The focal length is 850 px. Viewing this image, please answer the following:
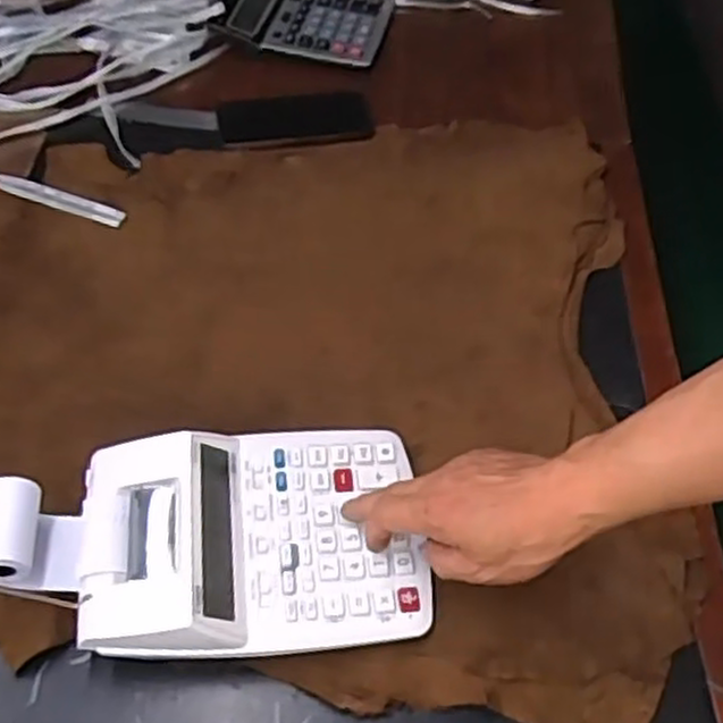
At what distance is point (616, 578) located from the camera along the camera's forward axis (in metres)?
0.583

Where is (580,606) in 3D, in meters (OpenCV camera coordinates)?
(0.148, 0.166, 0.570)

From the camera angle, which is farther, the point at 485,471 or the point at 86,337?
the point at 86,337

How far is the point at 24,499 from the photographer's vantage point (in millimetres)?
540

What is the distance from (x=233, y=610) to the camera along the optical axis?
53.3 cm

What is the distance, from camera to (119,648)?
521mm

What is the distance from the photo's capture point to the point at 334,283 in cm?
76.0

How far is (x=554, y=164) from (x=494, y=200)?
0.094 m

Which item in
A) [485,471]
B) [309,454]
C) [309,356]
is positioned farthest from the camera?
[309,356]

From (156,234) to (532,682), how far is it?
51.3cm

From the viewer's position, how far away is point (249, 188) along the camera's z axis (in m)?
0.846

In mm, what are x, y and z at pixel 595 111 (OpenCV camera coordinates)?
(260, -276, 956)

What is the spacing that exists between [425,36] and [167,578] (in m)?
0.779

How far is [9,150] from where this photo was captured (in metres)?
0.908

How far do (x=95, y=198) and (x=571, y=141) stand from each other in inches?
19.28

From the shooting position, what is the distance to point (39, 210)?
0.830 meters

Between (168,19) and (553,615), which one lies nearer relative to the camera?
(553,615)

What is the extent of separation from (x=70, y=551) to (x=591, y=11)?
893 mm

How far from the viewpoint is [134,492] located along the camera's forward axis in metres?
0.575

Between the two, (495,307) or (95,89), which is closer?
(495,307)

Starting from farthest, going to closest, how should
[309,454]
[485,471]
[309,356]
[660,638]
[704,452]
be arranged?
[309,356] > [309,454] > [660,638] > [485,471] > [704,452]

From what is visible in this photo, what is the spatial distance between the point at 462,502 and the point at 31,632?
298 millimetres

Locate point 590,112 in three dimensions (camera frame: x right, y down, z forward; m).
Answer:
(0.254, -0.275, 0.955)
